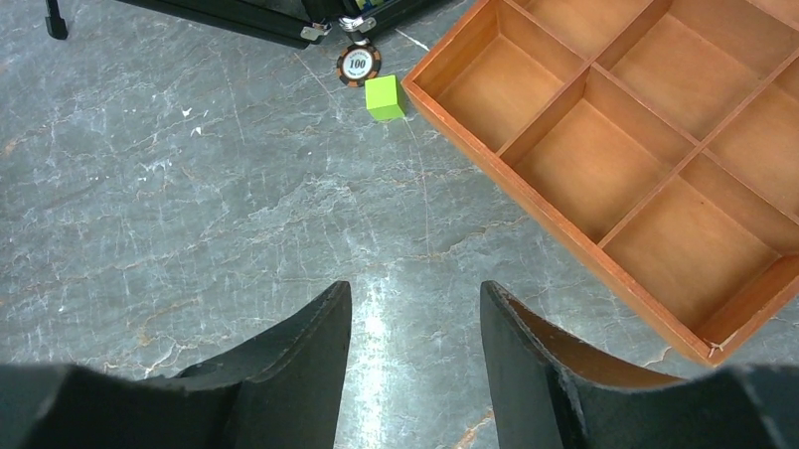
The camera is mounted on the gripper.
Which direction in the picture, right or left, would the chip at 358,64 travel if it were pushed directly toward the gripper?
Right.
To measure how far the chip at 358,64 is from the gripper, holding the tape's zero end at the chip at 358,64, which way would the tape run as seen from the camera, left or right?
Right.
